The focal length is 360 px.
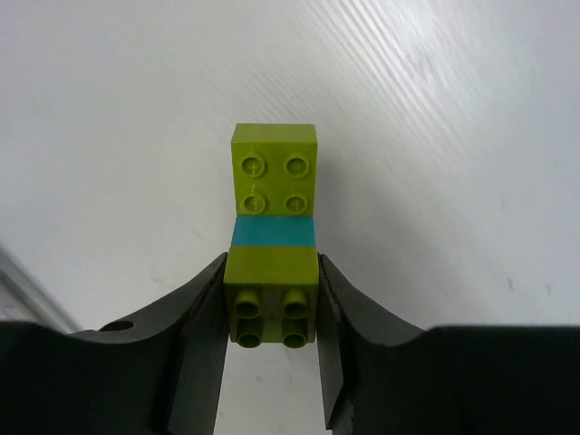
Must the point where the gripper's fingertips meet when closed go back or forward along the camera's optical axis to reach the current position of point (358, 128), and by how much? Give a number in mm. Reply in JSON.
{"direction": "forward", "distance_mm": 53}

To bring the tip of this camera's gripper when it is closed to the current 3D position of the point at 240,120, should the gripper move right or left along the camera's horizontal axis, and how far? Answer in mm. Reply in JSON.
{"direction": "left", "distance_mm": 24}

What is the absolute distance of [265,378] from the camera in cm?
28.1

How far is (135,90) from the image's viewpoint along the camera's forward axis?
0.223m

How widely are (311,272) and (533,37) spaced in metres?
0.163

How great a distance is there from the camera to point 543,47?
0.172 m

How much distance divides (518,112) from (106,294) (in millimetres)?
311

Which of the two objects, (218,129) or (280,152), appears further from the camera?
(218,129)

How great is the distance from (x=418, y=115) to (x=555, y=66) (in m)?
0.066

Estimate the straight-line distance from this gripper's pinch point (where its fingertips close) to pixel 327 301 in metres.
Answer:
0.054

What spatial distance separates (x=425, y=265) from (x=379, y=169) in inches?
2.67

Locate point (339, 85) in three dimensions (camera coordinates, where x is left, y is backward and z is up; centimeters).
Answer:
(-2.7, -19.7, 7.6)

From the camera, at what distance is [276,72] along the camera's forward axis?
0.662 feet

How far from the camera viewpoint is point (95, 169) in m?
0.250

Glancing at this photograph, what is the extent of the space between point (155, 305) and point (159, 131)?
0.549 ft

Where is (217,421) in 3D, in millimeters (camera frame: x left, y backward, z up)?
(64, -310, -176)

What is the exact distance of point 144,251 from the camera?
265 mm

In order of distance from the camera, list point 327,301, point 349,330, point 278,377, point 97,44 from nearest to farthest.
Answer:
point 349,330 < point 327,301 < point 97,44 < point 278,377

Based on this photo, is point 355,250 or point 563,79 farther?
point 355,250

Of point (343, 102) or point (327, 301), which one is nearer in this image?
point (327, 301)

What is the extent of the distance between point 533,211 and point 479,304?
66 millimetres

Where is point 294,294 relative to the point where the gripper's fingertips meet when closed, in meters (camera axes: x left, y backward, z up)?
(-0.008, 0.032, -0.007)

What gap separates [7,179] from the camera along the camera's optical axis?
0.886ft

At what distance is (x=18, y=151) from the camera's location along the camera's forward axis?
259 millimetres

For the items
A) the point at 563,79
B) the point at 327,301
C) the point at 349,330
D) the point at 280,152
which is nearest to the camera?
the point at 349,330

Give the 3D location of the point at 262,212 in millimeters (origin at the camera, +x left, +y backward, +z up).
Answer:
(11, -145, 4)

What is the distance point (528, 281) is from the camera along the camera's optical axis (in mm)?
211
